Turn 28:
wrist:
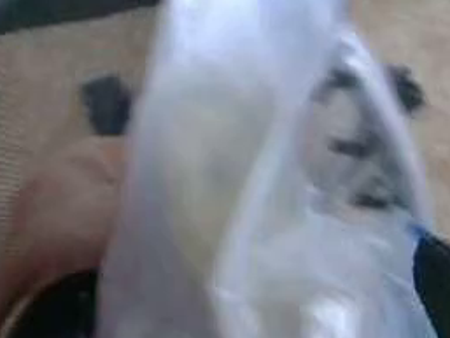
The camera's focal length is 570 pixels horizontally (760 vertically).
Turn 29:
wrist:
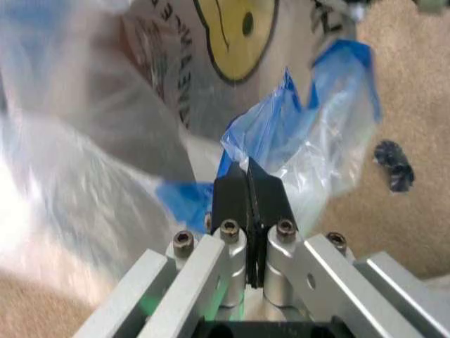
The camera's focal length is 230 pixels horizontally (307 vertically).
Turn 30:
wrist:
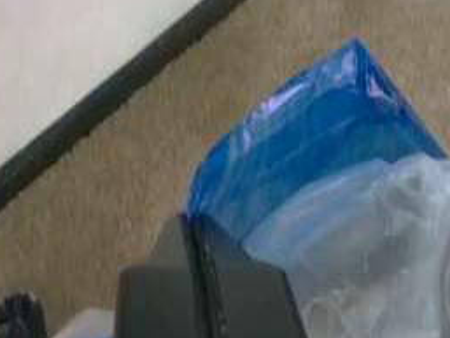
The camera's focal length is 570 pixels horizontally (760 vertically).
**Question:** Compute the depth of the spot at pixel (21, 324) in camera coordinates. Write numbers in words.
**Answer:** fifty centimetres

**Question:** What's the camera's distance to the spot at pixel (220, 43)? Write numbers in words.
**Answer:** seventy centimetres

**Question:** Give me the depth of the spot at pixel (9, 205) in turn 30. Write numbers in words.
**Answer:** fifty-three centimetres

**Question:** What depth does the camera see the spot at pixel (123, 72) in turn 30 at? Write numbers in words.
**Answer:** fifty-nine centimetres

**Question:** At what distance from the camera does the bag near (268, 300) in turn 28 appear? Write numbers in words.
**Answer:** twenty centimetres

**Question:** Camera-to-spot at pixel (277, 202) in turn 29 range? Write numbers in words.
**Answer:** eleven centimetres

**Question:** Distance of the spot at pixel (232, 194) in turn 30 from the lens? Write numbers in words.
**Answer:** fourteen centimetres

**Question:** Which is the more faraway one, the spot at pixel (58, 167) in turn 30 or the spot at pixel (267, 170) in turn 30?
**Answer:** the spot at pixel (58, 167) in turn 30

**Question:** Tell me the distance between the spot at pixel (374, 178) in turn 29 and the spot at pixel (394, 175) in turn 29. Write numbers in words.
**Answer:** four centimetres

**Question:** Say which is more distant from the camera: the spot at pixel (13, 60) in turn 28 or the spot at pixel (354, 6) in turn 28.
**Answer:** the spot at pixel (354, 6) in turn 28

